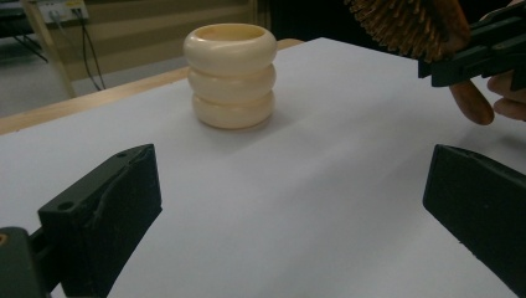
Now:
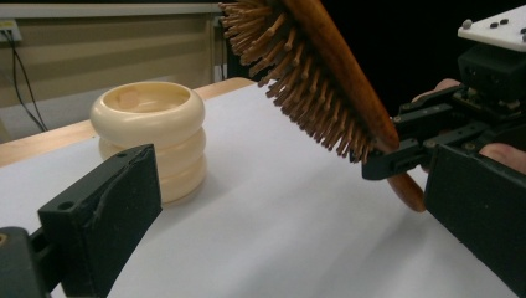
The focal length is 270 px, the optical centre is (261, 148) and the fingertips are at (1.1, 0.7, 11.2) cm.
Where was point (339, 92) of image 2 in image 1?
out of view
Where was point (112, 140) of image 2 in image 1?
[201, 67]
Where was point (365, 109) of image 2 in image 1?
[442, 4]
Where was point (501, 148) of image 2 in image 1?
out of view
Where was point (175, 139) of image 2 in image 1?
[251, 69]
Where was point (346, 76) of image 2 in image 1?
out of view
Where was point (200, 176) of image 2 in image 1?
[269, 110]
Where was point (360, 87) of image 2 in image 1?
out of view
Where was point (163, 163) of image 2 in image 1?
[238, 91]
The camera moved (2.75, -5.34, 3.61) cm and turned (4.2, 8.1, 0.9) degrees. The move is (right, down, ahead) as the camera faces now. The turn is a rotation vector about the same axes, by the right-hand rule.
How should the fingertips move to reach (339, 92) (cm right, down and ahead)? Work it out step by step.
Same point in image 1: out of view, so can't triangulate
Depth ≈ 13.5 cm
Right of the camera = (x − centre x) × depth / focal length = (339 − 261) × 13.5 / 270 = 3.9 cm
Down from the camera = (y − centre y) × depth / focal length = (92 − 148) × 13.5 / 270 = -2.8 cm
Offset = (right, down, depth) − fingertips = (3.9, -2.8, 13.5) − (1.1, 0.7, 11.2) = (2.8, -3.5, 2.3) cm
If I closed now, would that point be between the fingertips? no
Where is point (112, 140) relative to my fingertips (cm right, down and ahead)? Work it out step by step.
Same point in image 1: (201, 67)
Lens distortion: small
Without the rotation = (201, 67) rotated by (-4.2, -8.1, -0.9) degrees = (160, 86)
Parallax in y = 86 − 140 = -54 px
Pixels from centre = 86 − 148 = -62 px
Depth = (focal length × move down − pixels from centre × move ahead) / parallax = (270 × (-5.34) − (-62) × 3.61) / (-54) = (-1441.8 − (-223.82)) / (-54) = -1217.98 / (-54) = 22.6 cm
Right of the camera = (x − centre x) × depth / focal length = (112 − 261) × 22.6 / 270 = -12.5 cm
Down from the camera = (y − centre y) × depth / focal length = (140 − 148) × 22.6 / 270 = -0.7 cm
Offset = (right, down, depth) − fingertips = (-12.5, -0.7, 22.6) − (1.1, 0.7, 11.2) = (-13.6, -1.4, 11.4) cm
If I closed now, would that point be between the fingertips? no
